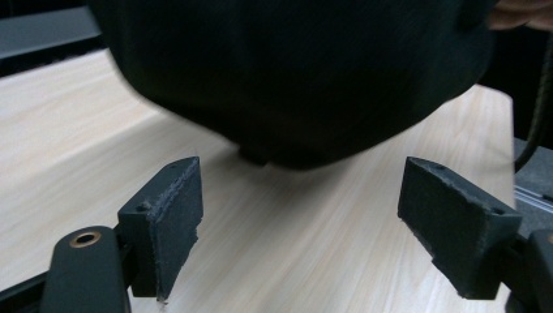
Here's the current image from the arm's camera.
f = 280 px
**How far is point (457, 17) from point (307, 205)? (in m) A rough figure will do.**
0.18 metres

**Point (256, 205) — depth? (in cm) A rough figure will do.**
26 centimetres

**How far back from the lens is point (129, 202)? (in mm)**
71 millimetres

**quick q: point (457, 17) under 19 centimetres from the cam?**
Yes

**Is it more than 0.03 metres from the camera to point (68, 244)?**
Yes

